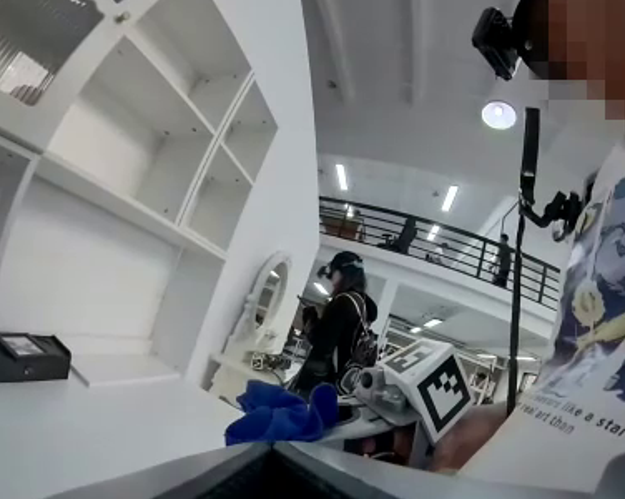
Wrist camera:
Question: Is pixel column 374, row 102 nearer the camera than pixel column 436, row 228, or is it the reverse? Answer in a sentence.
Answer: That's pixel column 374, row 102.

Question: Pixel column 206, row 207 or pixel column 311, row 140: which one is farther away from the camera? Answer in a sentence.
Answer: Pixel column 311, row 140 is further away.

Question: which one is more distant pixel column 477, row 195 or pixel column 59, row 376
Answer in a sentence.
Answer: Pixel column 477, row 195 is deeper.

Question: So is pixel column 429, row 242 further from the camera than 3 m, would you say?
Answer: yep

